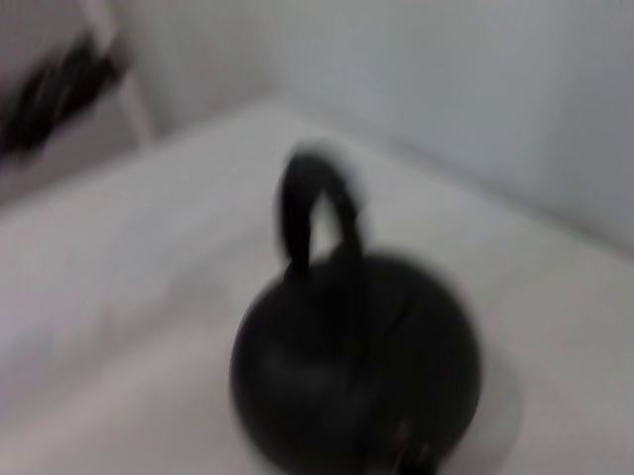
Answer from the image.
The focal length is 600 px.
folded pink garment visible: 0
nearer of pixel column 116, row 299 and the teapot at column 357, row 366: the teapot at column 357, row 366
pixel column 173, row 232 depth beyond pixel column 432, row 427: 26.5 centimeters
